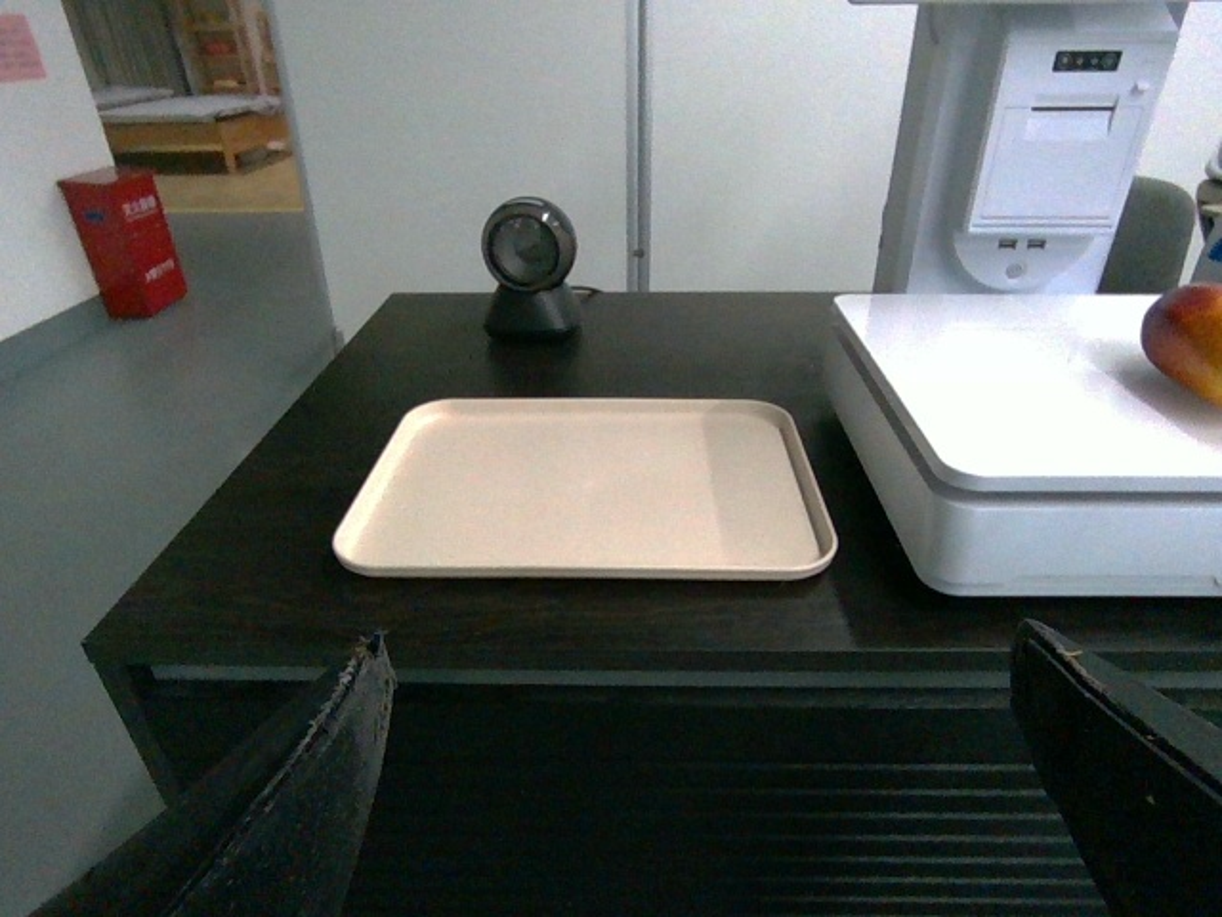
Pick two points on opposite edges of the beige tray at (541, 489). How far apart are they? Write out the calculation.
True size ≈ 30.1 cm
Endpoints: (361, 489), (818, 489)
Size in pixels = 818 − 361 = 457 px
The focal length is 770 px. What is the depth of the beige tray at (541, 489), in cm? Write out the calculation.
Depth = focal length × true size ÷ size in pixels = 770 × 30.1 ÷ 457 = 50.7 cm
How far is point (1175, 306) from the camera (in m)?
0.444
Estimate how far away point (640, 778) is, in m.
0.430
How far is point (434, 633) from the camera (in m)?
0.408
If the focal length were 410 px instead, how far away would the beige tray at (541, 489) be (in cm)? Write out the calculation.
Depth = focal length × true size ÷ size in pixels = 410 × 30.1 ÷ 457 = 27.0 cm
